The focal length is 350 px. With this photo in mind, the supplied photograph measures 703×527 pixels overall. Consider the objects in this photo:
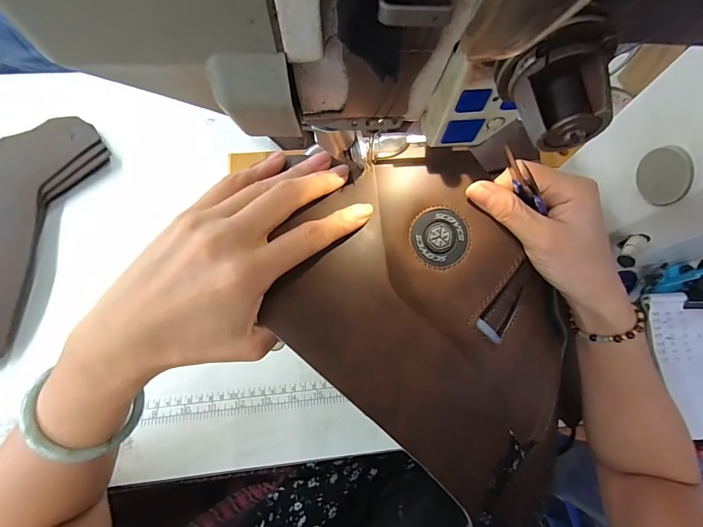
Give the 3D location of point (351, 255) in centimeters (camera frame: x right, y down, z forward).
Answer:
(0.1, -0.5, 20.6)

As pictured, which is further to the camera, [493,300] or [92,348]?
[493,300]

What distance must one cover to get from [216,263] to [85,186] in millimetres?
390

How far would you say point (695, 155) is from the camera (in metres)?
0.250

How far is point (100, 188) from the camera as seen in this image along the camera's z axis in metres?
0.452

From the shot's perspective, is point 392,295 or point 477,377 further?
point 477,377

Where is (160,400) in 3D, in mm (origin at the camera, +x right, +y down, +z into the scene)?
(-183, 132, 349)

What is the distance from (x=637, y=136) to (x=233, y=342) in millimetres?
366

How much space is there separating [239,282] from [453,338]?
0.134 meters

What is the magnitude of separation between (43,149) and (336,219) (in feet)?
1.447

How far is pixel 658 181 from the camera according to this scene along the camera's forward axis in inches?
11.11

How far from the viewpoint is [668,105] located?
0.266 meters

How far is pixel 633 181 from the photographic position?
0.305 metres

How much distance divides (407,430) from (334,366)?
0.181ft

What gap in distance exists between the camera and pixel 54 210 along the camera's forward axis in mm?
422

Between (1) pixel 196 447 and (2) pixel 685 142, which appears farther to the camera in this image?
(1) pixel 196 447

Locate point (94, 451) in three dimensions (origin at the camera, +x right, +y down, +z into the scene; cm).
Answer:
(-15.5, 11.4, 22.1)

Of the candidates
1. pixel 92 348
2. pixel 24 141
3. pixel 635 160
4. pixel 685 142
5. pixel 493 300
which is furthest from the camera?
pixel 24 141

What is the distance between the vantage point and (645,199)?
0.971ft

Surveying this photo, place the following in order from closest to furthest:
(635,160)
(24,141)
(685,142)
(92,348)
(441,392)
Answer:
(92,348) < (441,392) < (685,142) < (635,160) < (24,141)

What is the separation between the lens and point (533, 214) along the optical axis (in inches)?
8.40

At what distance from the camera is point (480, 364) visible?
23.0 centimetres

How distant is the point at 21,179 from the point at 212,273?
0.415m
